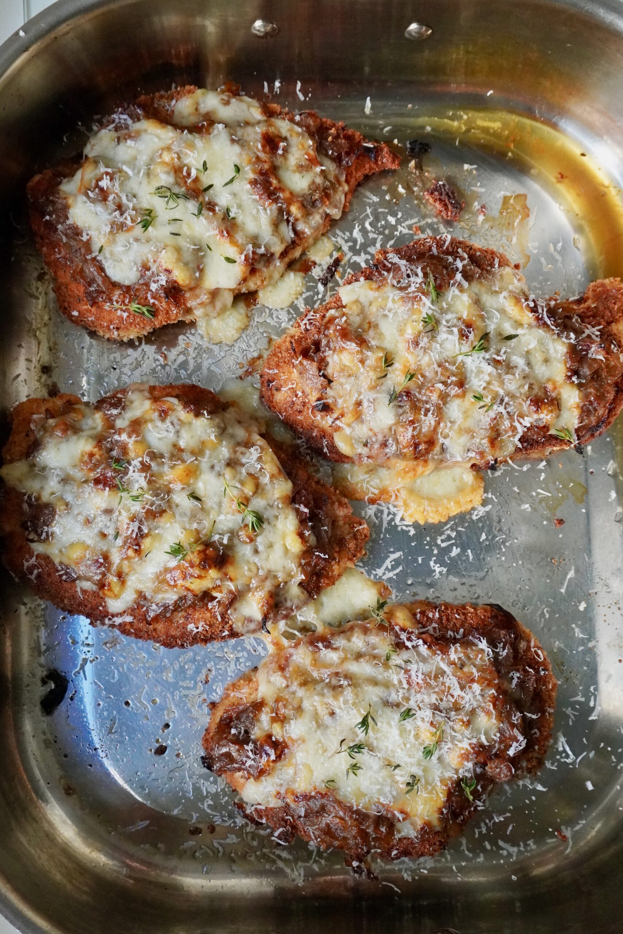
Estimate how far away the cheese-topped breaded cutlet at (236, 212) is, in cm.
41.8
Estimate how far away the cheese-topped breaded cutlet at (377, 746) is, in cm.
41.0
